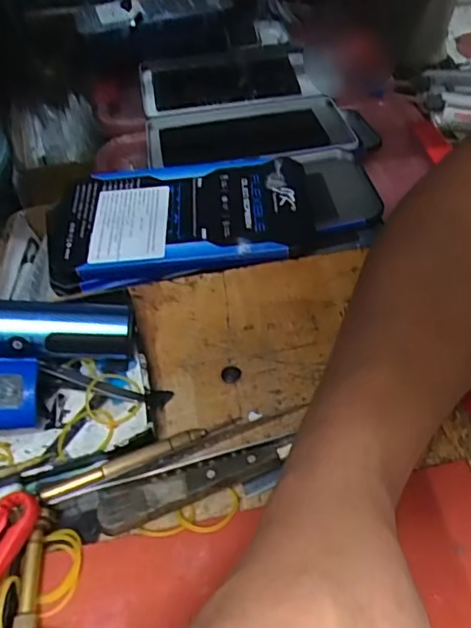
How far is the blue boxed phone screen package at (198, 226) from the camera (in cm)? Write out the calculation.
Edge pixels: (47, 243), (309, 195)
True size ≈ 18.3 cm
Size in the image = √((309 - 47)² + (243 - 195)²) = 266 px
Focal length ≈ 550 px
Distance from the camera = focal length · true size / size in the image = 550 · 18.3 / 266 = 37.8 cm
